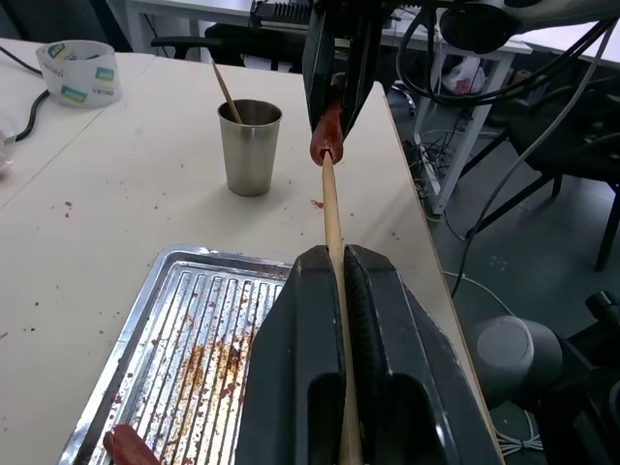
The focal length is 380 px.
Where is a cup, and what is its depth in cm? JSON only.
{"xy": [248, 142], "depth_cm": 37.0}
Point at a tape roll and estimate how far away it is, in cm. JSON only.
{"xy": [80, 72], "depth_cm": 51.6}
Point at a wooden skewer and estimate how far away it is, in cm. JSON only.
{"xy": [350, 440], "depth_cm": 6.6}
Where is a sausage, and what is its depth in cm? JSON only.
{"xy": [123, 445], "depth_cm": 20.1}
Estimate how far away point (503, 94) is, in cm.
29.6
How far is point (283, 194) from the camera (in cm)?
41.9
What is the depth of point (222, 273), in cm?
31.1
